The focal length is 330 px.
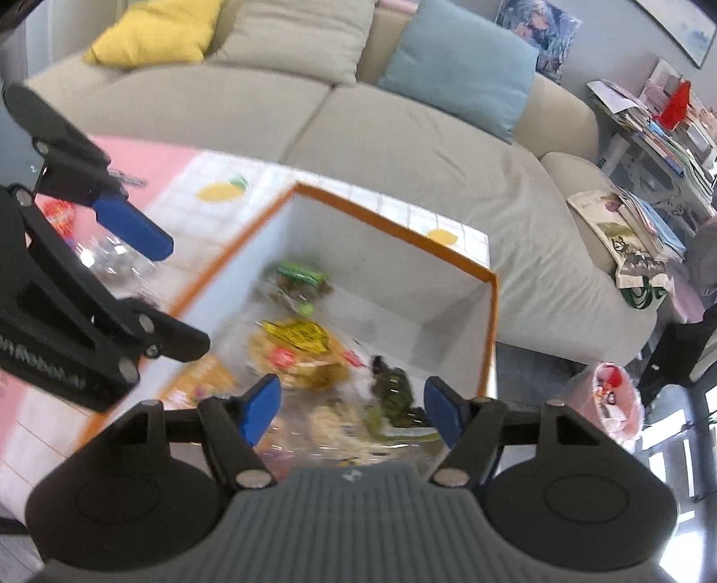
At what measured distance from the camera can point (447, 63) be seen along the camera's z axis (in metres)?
0.789

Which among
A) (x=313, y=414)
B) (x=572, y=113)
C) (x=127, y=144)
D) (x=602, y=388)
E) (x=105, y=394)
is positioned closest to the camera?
(x=105, y=394)

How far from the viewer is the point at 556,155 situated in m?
0.962

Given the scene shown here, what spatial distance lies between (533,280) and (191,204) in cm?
64.2

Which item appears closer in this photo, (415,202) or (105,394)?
(105,394)

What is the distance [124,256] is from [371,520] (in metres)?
0.401

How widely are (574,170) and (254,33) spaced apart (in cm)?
110.4

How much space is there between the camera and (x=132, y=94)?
585 millimetres

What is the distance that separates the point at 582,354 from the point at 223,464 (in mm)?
913

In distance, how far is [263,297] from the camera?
0.344 m

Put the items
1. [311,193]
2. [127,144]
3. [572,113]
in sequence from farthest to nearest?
[572,113] → [127,144] → [311,193]

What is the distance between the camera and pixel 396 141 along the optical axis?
0.648 m

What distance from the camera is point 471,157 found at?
0.689 meters

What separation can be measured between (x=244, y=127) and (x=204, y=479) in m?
0.671

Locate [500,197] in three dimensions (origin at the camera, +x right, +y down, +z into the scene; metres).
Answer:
(0.300, -0.215, 0.621)

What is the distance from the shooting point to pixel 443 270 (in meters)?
0.314

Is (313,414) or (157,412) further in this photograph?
(313,414)

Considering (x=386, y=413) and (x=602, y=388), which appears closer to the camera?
(x=386, y=413)

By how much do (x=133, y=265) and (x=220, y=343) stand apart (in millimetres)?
166

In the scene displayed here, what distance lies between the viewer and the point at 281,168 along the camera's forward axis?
1.673 feet

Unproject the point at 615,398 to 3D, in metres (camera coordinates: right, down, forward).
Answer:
(0.699, 0.259, 0.670)

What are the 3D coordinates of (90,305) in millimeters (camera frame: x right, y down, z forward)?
(-86, 1, 85)

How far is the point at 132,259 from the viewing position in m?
0.333
